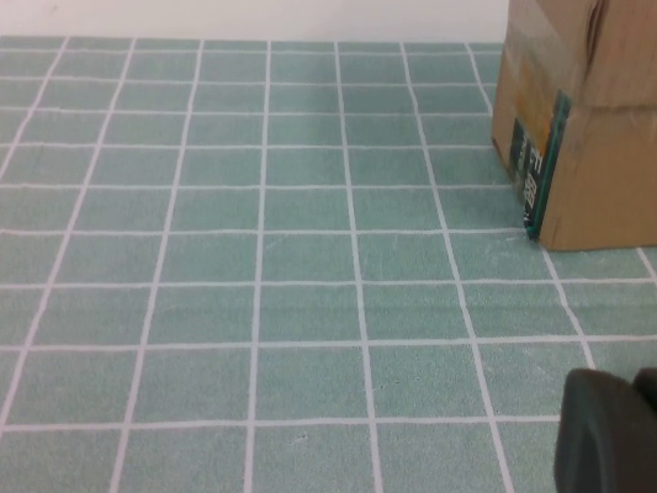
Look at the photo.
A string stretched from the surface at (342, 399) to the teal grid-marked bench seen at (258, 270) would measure 0.090 m.
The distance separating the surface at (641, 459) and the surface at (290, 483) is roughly 0.212 m.
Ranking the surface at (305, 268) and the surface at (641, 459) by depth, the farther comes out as the surface at (305, 268).
